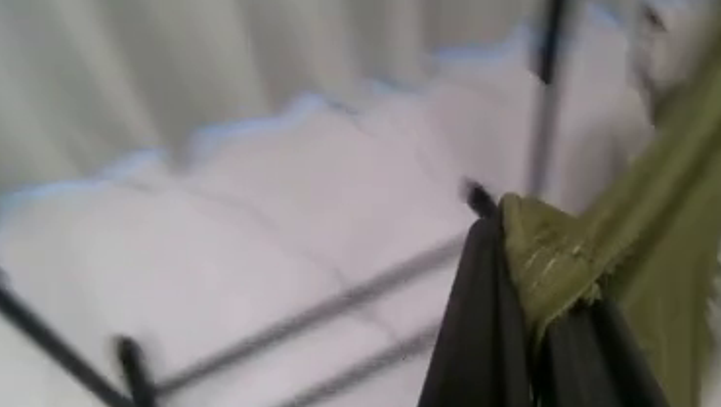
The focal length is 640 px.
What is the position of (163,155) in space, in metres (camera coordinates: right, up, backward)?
(-0.406, 0.099, -1.426)

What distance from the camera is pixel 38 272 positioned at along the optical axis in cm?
131.8

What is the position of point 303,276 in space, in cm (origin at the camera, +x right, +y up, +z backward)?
(-10.2, -14.2, -124.1)

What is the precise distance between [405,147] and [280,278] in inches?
16.49

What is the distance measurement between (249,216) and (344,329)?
34.9 cm

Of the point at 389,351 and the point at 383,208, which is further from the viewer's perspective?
the point at 383,208

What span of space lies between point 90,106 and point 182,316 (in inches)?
18.70

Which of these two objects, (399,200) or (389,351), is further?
(399,200)

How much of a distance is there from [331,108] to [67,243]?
626 millimetres

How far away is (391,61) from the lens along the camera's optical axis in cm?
151.1

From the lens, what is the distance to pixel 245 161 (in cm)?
146.0

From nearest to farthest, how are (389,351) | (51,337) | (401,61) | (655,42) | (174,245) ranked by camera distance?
(51,337) < (655,42) < (389,351) < (174,245) < (401,61)

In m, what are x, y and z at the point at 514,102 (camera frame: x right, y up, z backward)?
(0.375, 0.243, -1.499)

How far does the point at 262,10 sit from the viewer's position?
135.7cm

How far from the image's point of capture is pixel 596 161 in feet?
4.399

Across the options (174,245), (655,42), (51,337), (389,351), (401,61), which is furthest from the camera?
(401,61)

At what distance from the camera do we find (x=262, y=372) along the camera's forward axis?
111.7 cm

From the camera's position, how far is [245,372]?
1122mm

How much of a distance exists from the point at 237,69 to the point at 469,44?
0.577 metres

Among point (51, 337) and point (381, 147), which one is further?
point (381, 147)

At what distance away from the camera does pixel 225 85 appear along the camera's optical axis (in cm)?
145.0

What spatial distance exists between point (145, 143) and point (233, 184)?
0.212 metres

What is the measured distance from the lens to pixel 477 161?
1.387 meters
